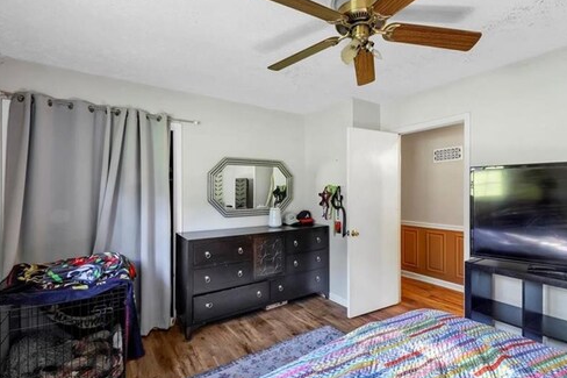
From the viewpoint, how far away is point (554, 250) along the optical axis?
6.19 ft

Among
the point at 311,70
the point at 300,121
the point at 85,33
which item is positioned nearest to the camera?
the point at 85,33

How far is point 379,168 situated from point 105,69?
2.61m

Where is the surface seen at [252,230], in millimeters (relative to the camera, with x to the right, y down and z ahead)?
(-310, 450, 3293)

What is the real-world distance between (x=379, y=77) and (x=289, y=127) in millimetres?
1442

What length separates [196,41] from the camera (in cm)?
223

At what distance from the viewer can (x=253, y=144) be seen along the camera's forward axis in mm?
3701

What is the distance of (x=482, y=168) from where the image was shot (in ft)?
7.42

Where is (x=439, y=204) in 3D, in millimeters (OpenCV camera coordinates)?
(2179, 213, 4116)

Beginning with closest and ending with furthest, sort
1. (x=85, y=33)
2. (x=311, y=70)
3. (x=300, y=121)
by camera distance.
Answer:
(x=85, y=33) < (x=311, y=70) < (x=300, y=121)

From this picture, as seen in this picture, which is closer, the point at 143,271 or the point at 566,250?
the point at 566,250

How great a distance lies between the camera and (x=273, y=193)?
3.79 meters

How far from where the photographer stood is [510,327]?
2305mm

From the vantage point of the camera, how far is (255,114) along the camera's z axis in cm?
371

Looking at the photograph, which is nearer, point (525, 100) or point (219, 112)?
point (525, 100)

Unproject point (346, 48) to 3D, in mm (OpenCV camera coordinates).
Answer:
(324, -697, 1585)

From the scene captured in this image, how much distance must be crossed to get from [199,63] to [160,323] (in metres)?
2.32

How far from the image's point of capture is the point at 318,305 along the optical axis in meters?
3.40

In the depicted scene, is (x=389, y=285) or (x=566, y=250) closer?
(x=566, y=250)

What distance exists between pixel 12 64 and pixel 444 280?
16.2 ft

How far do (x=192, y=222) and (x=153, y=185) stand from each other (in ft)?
1.81

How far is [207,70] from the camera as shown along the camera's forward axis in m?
2.71

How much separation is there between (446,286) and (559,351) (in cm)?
305
